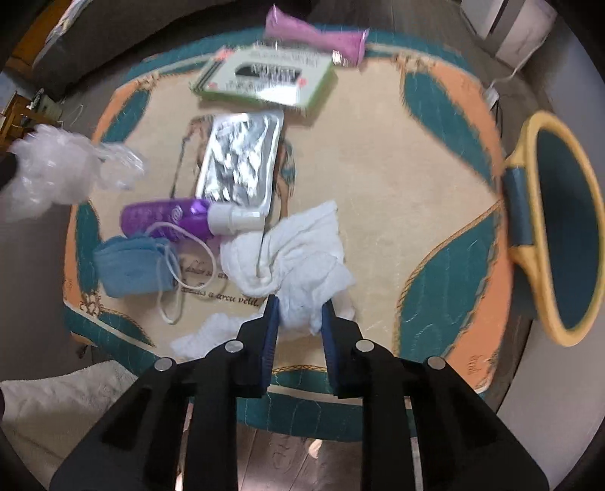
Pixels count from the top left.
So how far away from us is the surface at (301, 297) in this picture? The depth is 0.128 meters.
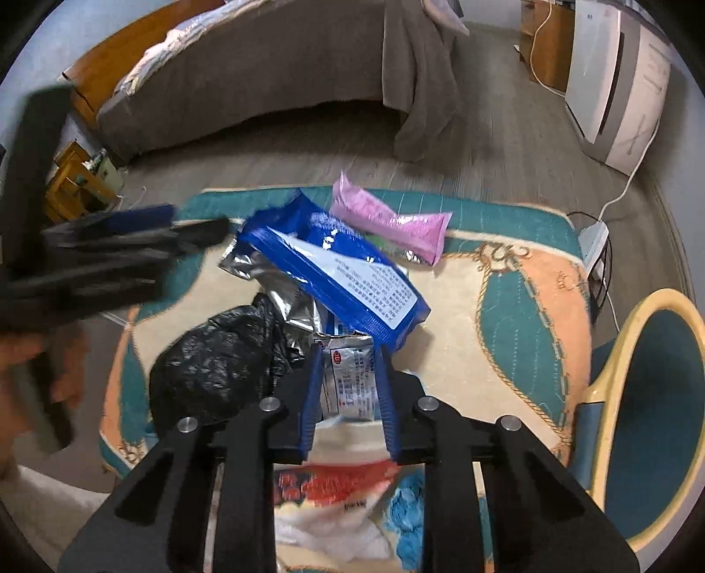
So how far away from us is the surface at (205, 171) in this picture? The depth is 0.832 meters.
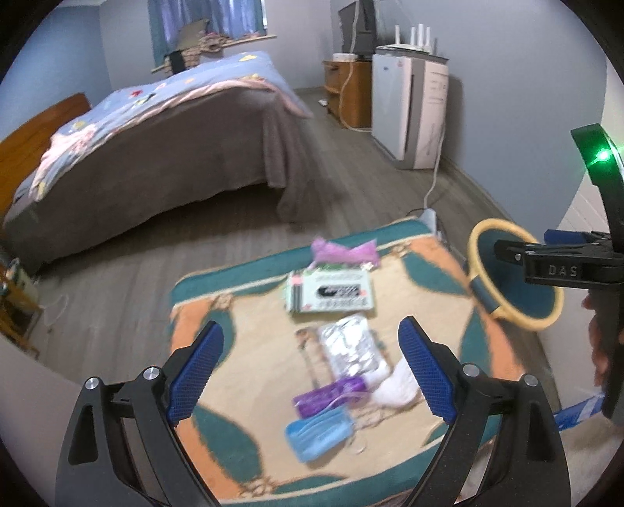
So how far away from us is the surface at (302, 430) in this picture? The depth is 0.213 meters.
